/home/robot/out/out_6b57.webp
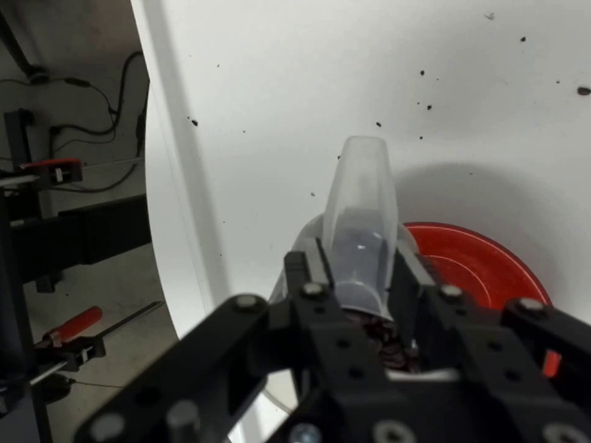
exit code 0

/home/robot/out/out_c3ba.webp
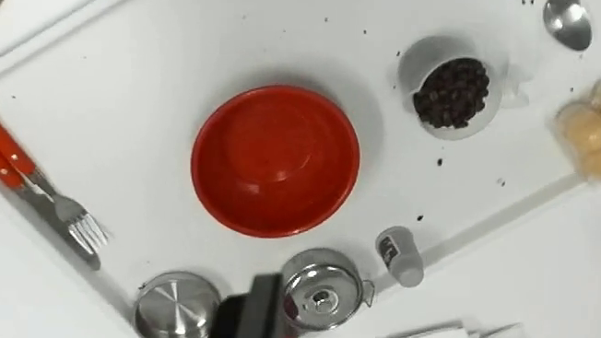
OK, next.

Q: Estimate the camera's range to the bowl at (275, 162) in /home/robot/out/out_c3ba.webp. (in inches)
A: 27.8 in
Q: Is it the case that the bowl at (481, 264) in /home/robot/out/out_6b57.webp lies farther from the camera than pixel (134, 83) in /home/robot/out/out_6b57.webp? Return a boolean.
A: false
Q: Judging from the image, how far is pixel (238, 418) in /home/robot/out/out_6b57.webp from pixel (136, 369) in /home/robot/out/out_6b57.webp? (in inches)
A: 62.9 in
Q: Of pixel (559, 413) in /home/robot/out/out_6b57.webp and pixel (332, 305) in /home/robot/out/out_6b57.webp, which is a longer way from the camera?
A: pixel (332, 305) in /home/robot/out/out_6b57.webp
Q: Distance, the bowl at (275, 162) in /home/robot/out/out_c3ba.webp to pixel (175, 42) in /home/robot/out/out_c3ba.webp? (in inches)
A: 6.1 in
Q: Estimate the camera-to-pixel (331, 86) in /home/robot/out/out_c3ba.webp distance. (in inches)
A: 26.9 in
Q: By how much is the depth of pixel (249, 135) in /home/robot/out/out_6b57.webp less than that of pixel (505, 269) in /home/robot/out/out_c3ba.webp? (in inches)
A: 16.7 in
